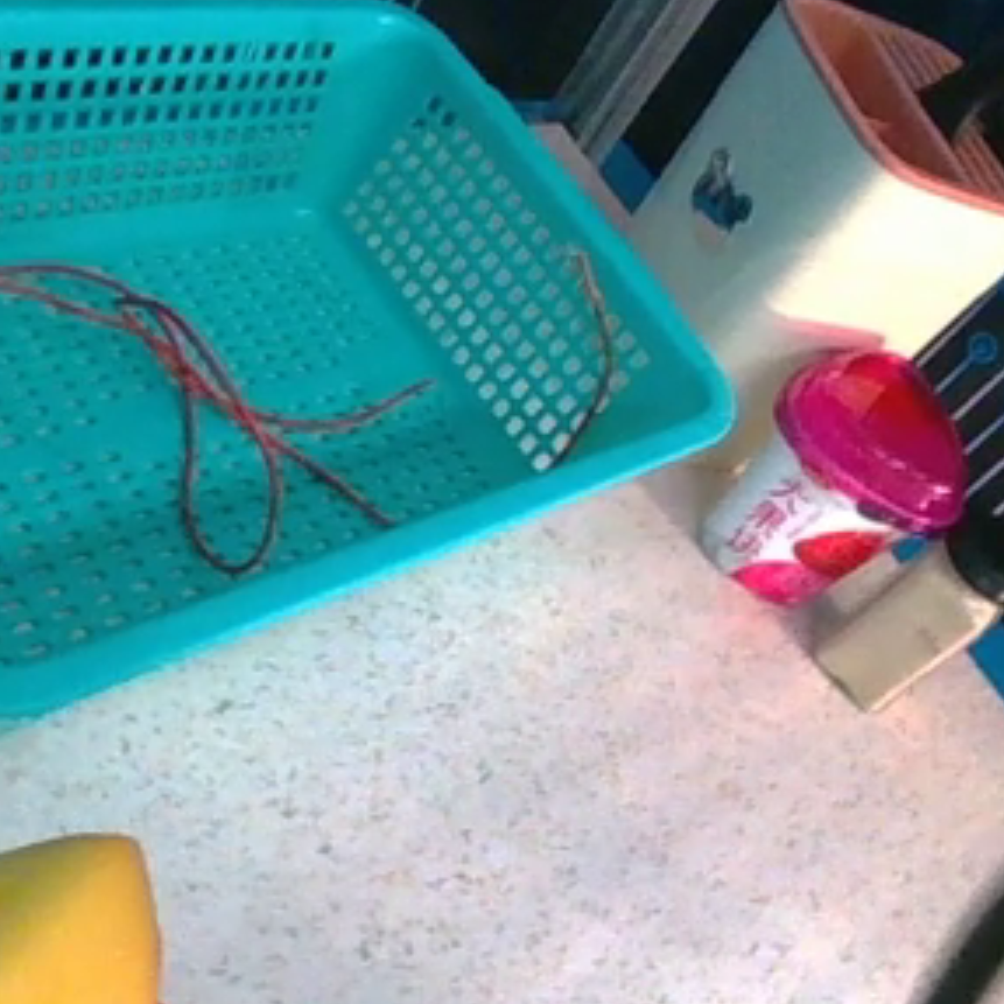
the pink-lidded cup located at x=862, y=470 - width:
13 cm
the pink-lidded cup located at x=862, y=470 camera range:
59 cm
measured depth of the knife block located at x=813, y=225:
58 cm
range to the teal basket located at x=302, y=173:
65 cm
